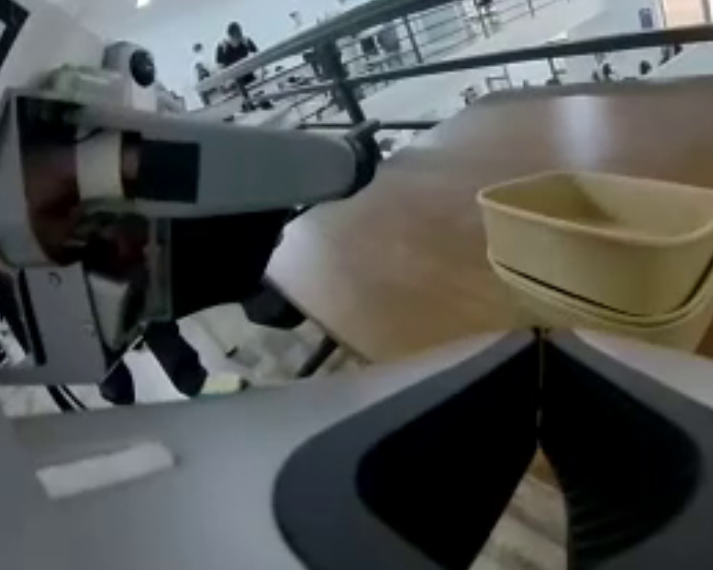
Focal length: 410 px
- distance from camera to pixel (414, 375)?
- about 9.6 cm
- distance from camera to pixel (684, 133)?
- about 35.7 cm
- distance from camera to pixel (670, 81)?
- about 47.2 cm
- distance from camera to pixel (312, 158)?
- about 15.3 cm
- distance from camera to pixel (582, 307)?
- about 22.9 cm
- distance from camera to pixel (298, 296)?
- about 52.1 cm
